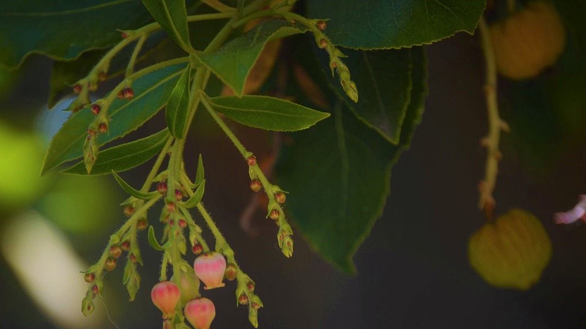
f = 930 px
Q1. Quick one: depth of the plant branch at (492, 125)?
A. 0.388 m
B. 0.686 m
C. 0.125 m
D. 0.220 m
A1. D.

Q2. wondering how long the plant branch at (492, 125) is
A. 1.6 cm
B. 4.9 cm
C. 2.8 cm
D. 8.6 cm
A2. B.

